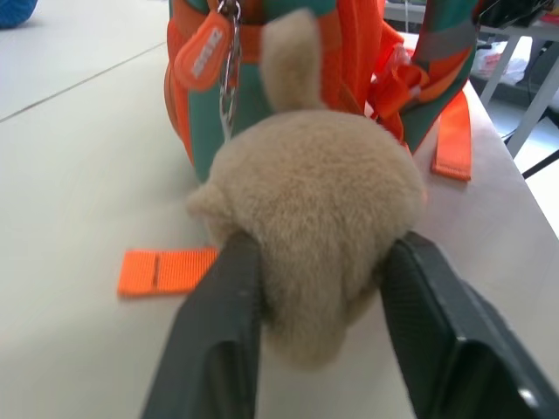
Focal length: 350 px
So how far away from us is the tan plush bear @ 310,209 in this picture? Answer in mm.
79 mm.
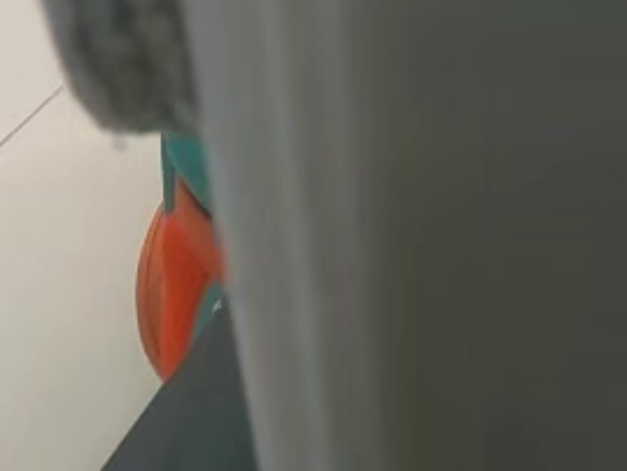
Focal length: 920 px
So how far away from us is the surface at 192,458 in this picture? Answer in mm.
68 mm.
